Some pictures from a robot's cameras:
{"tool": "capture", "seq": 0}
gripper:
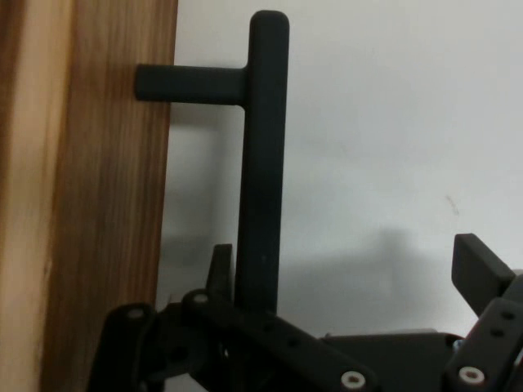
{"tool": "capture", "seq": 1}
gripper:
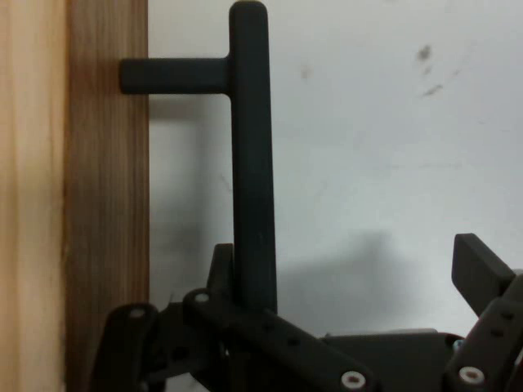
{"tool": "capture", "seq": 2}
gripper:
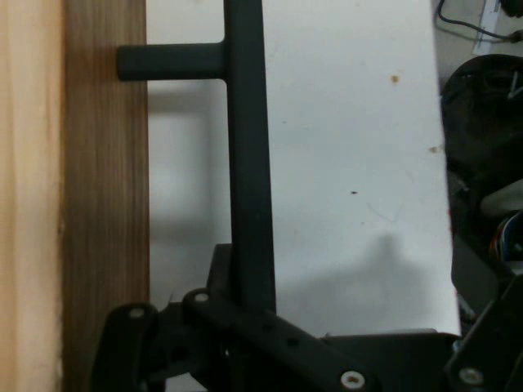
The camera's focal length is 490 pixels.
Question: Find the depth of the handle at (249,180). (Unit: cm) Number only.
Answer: 14.8

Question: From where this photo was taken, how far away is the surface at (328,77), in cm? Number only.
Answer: 25.1

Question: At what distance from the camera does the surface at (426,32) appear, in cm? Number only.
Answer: 25.7

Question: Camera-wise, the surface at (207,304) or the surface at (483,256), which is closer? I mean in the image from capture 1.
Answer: surface at (207,304)

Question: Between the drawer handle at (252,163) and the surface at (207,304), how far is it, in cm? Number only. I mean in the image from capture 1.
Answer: 4.5

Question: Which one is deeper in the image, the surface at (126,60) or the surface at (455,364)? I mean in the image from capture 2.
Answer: surface at (126,60)

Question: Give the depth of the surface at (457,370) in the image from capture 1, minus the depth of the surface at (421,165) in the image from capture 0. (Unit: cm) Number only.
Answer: -11.9

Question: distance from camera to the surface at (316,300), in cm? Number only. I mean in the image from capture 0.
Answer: 20.9

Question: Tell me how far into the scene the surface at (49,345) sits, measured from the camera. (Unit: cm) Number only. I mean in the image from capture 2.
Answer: 10.4

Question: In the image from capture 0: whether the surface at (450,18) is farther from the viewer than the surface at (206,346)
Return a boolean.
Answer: true

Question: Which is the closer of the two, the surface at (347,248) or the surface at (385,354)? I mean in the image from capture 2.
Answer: surface at (385,354)

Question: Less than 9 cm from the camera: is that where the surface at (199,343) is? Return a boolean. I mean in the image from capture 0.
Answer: false

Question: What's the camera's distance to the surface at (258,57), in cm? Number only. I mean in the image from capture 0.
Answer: 16.6

